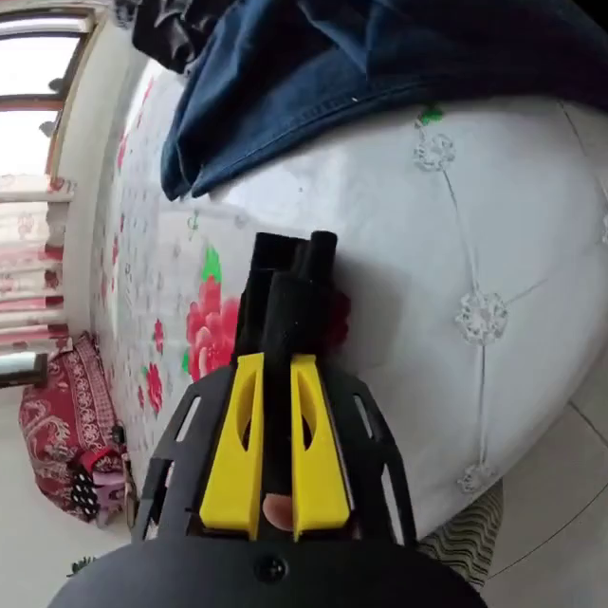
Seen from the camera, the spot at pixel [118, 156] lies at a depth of 135.8 centimeters.
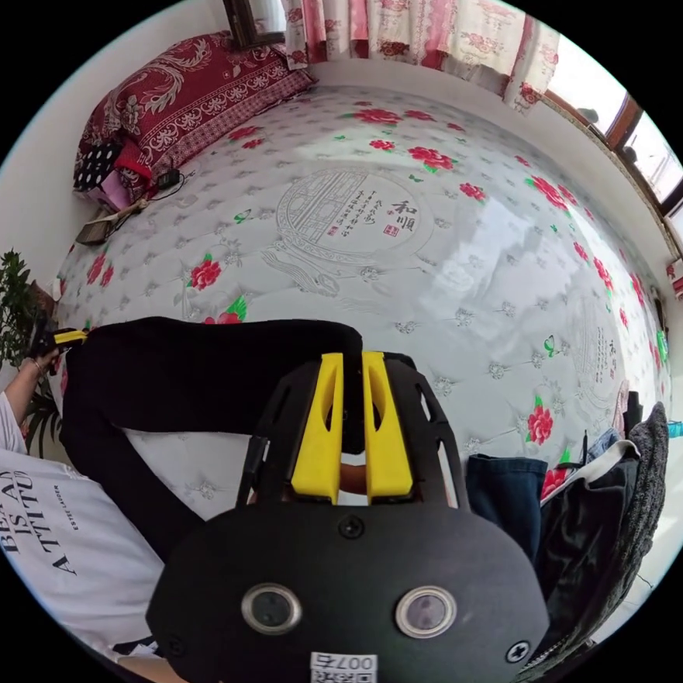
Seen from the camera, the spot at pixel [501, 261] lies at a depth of 47.4 centimeters.
